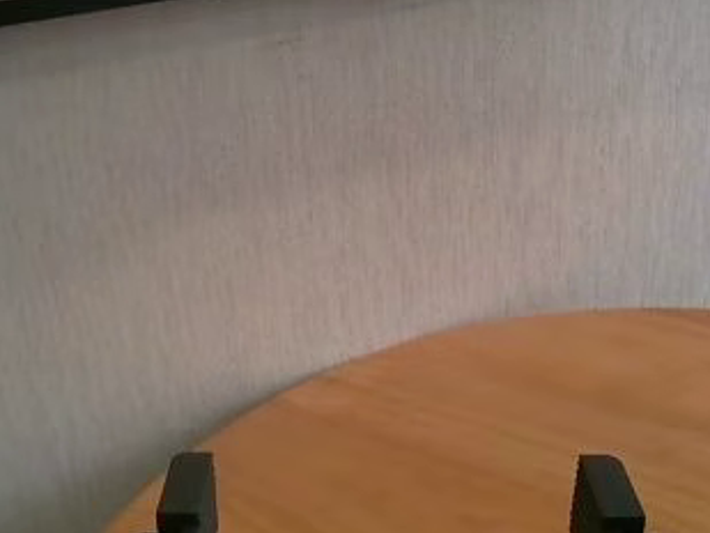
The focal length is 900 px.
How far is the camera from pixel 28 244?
0.453 metres

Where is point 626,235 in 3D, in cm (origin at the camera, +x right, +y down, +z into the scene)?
(19.2, -2.2, 64.1)

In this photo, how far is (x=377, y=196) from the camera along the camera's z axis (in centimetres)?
53.7

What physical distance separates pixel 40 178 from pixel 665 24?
1.323 ft

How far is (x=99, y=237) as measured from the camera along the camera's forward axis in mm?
469

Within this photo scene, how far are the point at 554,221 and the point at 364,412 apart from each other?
19.3cm

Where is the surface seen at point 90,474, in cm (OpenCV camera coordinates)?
(-15.2, 12.0, 51.7)

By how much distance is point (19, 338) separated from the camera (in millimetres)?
469

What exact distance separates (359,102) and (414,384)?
0.169 m

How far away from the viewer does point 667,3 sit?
1.908 feet

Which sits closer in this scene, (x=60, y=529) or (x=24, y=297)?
(x=24, y=297)

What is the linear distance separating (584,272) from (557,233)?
44mm

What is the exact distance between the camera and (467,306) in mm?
598

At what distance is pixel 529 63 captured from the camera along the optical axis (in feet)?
1.809

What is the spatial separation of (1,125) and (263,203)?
0.145m

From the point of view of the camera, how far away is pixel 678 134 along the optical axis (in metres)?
0.629

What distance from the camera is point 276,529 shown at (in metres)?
0.436

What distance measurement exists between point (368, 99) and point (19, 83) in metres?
0.189

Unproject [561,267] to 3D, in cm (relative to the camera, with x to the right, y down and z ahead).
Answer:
(14.3, 0.1, 62.5)

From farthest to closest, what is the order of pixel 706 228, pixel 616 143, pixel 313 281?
1. pixel 706 228
2. pixel 616 143
3. pixel 313 281

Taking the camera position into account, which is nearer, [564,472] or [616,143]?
[564,472]

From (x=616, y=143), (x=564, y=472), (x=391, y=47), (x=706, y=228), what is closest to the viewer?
(x=564, y=472)

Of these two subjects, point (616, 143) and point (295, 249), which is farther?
point (616, 143)
